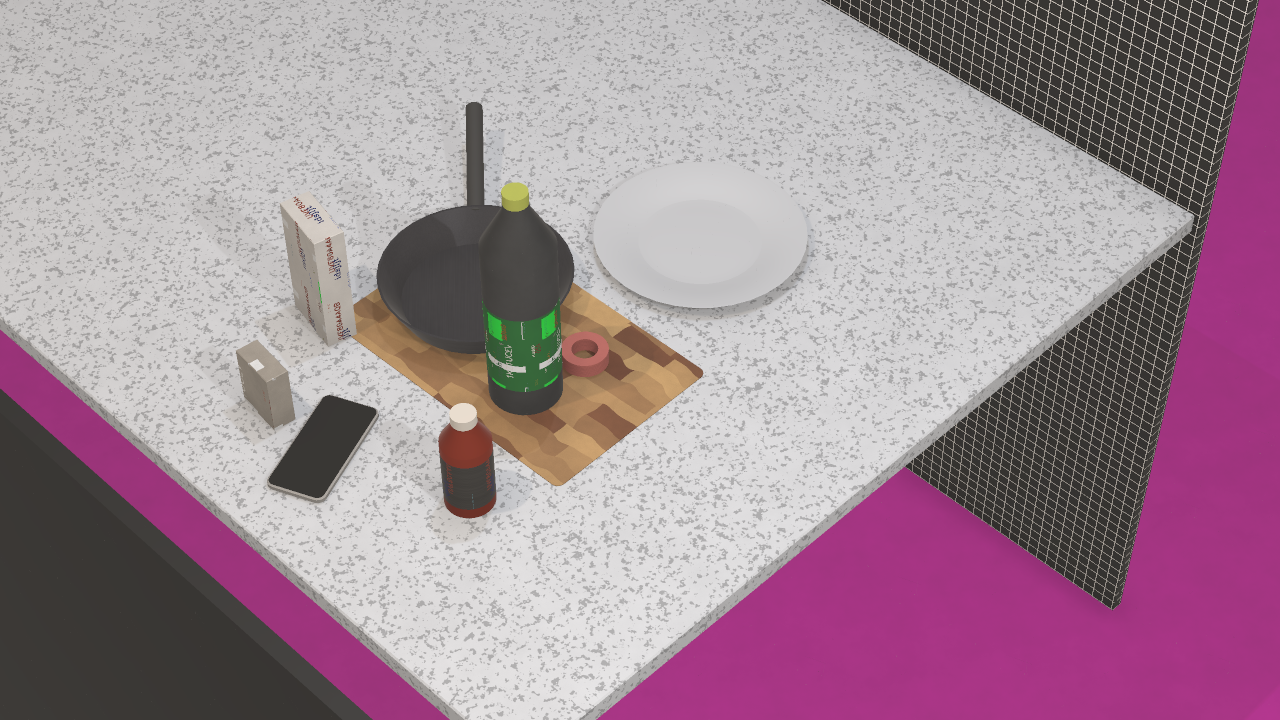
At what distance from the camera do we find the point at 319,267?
2.741 metres

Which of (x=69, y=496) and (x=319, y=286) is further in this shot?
(x=319, y=286)

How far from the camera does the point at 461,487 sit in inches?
102.79

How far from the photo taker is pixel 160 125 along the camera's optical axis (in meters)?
3.122

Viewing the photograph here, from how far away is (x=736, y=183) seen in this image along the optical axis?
9.902 feet

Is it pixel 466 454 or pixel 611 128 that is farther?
pixel 611 128

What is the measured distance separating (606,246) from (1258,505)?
132.7cm

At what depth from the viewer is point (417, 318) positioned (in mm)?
2862

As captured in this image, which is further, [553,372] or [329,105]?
[329,105]

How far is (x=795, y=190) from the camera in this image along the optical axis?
9.934 ft

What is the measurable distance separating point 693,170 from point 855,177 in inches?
8.27

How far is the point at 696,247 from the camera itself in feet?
9.674

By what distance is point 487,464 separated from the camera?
2601 millimetres

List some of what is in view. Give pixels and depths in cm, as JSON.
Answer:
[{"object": "phone", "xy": [323, 449], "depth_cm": 271.0}]

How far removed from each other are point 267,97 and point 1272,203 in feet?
6.321

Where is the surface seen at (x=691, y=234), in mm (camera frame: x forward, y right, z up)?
(2965, 65, 158)

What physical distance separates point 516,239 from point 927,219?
2.128 feet

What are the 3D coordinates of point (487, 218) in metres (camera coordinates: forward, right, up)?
(2.944, -0.190, 0.177)
